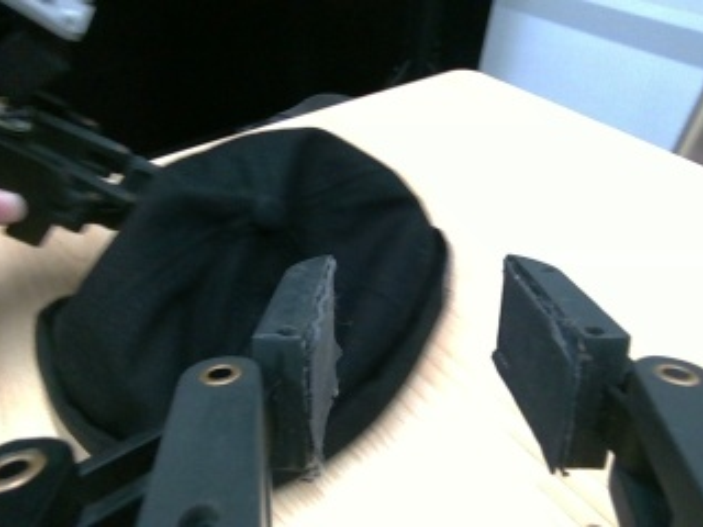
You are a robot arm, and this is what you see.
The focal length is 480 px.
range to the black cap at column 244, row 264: 9 inches
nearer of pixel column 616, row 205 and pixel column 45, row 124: pixel column 45, row 124
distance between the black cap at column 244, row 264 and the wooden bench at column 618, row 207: 12 inches
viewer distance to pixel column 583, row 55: 49 inches
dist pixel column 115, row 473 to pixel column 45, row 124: 10 inches
